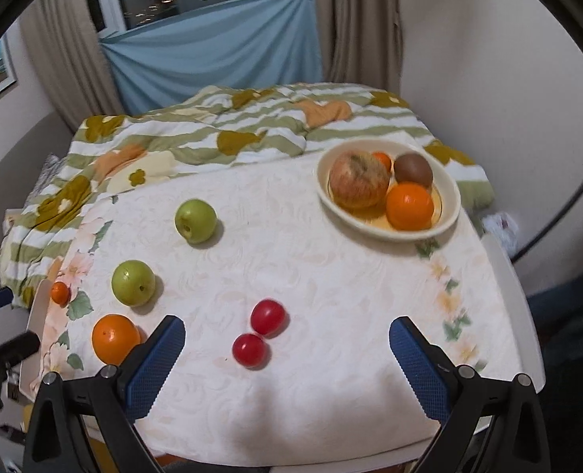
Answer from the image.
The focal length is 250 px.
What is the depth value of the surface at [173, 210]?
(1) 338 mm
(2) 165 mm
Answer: 1
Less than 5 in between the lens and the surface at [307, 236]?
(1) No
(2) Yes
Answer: 1
